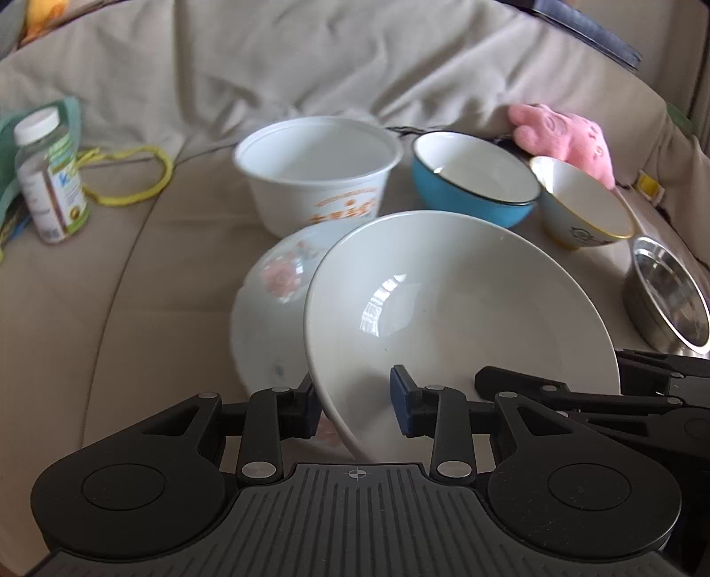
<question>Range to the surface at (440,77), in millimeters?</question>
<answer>around 437 mm</answer>
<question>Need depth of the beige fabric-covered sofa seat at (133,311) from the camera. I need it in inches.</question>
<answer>around 10.2 in</answer>
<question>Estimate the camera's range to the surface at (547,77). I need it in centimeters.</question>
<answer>around 45.0 cm</answer>
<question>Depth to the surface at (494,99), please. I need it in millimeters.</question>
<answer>around 471 mm</answer>
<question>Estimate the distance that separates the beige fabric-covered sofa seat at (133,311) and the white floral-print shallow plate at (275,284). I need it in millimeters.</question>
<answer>around 156 mm</answer>
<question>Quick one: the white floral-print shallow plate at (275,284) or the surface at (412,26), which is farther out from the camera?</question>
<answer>the surface at (412,26)</answer>
